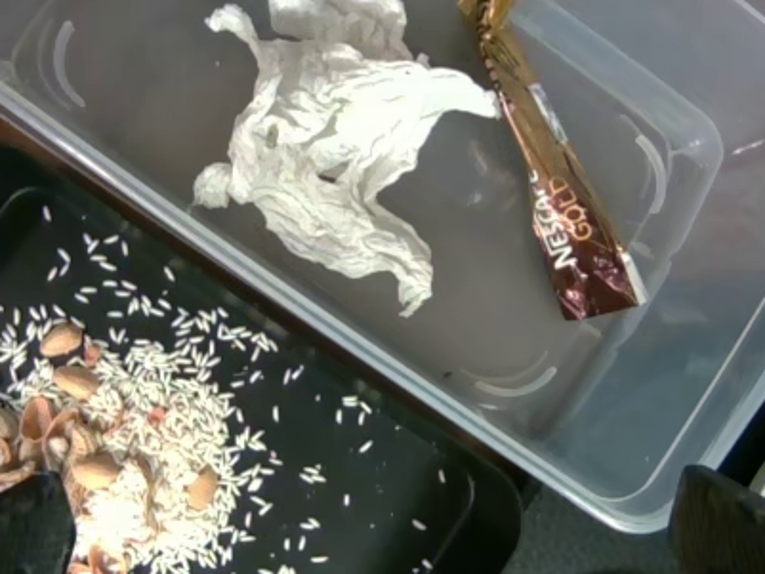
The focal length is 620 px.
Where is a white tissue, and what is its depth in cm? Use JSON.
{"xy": [334, 123], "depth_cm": 24.6}
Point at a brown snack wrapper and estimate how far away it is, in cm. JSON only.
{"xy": [594, 275], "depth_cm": 27.1}
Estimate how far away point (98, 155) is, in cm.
18.2
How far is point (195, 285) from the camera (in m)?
0.28
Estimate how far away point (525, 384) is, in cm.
28.9
